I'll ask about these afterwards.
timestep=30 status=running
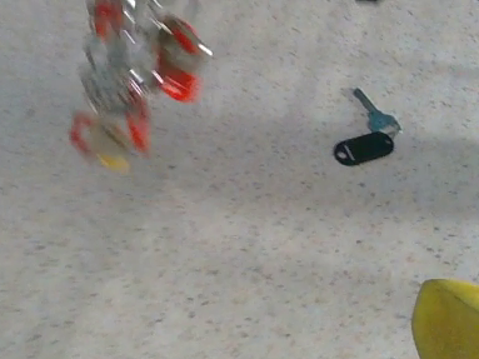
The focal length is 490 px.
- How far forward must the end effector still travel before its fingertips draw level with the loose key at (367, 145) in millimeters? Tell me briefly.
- 267mm from the fingertips.
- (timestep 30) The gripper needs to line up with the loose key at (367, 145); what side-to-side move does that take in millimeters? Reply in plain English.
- 147mm to the right to line up with the loose key at (367, 145).
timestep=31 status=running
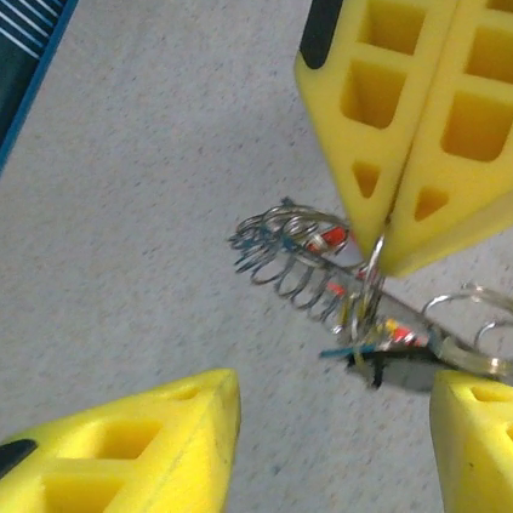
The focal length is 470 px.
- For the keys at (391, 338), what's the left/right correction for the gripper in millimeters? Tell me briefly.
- Looks like 12mm to the right.
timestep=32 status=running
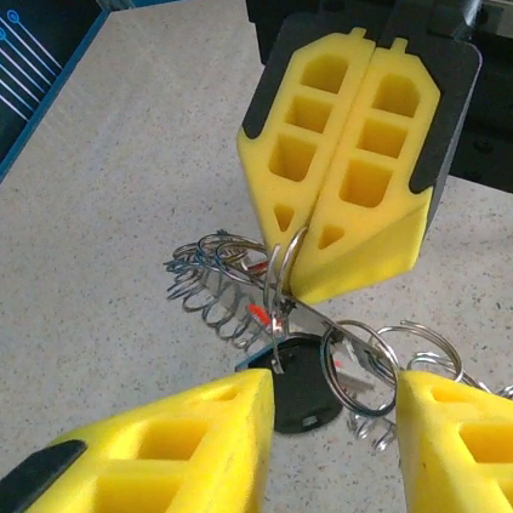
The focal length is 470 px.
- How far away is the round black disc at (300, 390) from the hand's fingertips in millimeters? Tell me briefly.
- approx 26mm
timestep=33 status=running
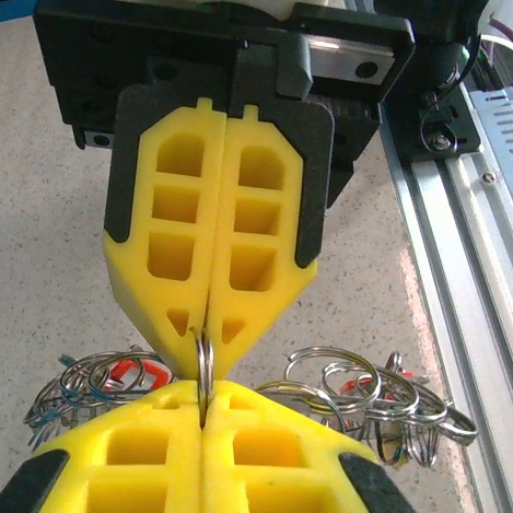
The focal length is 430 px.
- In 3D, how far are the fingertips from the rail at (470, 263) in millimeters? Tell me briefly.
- 338mm away.
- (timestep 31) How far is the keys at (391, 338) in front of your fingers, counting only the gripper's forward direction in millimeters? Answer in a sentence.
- It's 8mm.
